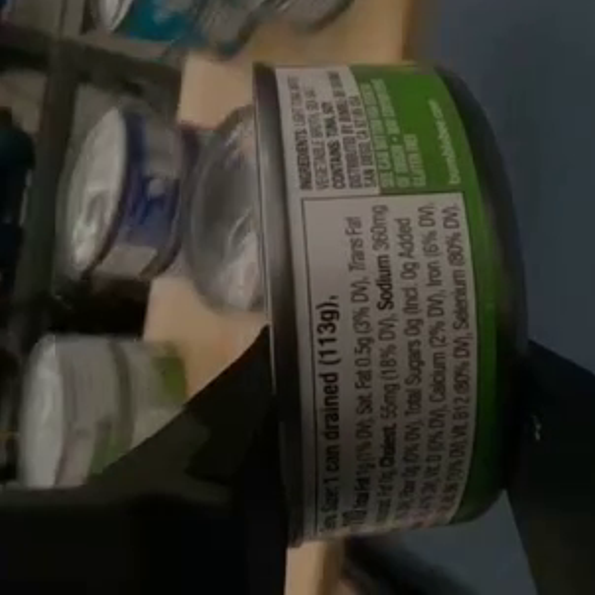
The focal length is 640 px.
Q1. how long the green-labelled can at pixel (393, 268) in real life
Options: 1.9 inches | 2.8 inches | 4.0 inches
A1. 2.8 inches

